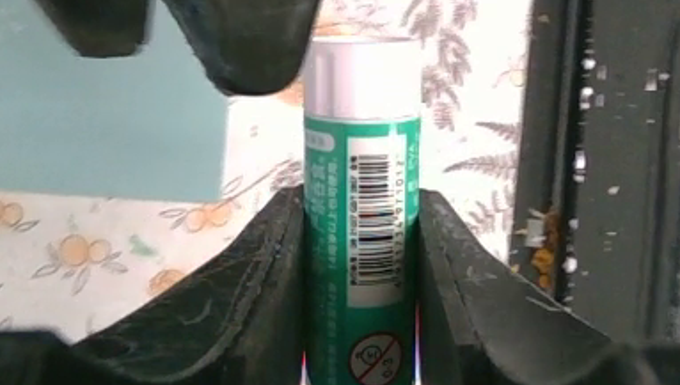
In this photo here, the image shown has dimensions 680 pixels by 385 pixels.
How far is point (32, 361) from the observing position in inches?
1.37

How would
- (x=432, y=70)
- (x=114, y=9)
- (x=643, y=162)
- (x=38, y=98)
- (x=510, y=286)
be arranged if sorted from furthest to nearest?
(x=643, y=162), (x=432, y=70), (x=38, y=98), (x=114, y=9), (x=510, y=286)

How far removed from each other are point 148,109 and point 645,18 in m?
0.248

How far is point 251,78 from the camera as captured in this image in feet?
0.306

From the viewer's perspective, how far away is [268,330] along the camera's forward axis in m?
0.082

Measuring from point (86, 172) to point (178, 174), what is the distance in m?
0.038

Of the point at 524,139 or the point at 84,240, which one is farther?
the point at 524,139

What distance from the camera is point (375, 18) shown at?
0.350 meters

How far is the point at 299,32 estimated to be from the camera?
96 mm

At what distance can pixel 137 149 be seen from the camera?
0.332 metres

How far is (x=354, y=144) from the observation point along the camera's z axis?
0.119 meters

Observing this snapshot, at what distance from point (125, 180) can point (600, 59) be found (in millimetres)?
234

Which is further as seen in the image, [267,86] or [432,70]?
[432,70]

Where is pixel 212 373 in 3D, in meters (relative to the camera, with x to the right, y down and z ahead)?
(-0.010, 0.014, 0.063)

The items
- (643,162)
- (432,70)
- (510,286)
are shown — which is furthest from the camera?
(643,162)

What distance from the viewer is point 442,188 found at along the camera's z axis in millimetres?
362

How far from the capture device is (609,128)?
376mm

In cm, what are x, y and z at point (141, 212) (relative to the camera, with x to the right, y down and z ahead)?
(-8.5, 0.8, 33.4)

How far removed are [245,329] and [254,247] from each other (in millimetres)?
30

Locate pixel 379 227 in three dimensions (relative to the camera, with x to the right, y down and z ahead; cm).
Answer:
(0.6, 0.5, 12.3)

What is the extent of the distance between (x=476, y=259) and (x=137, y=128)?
0.830 ft

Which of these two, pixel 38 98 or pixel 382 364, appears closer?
pixel 382 364

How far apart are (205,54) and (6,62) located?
10.24 inches
